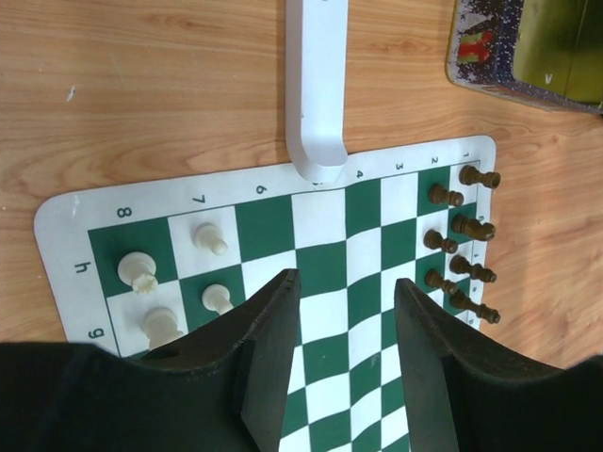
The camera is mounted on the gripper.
Point [422, 189] and point [110, 38]: which of them is farther from the lens? point [422, 189]
Compute the depth of point [277, 153] in camera coordinates. In centimeters, please. 24.8cm
How far away from the viewer does point [417, 74] sit, in centimeters? 28.5cm
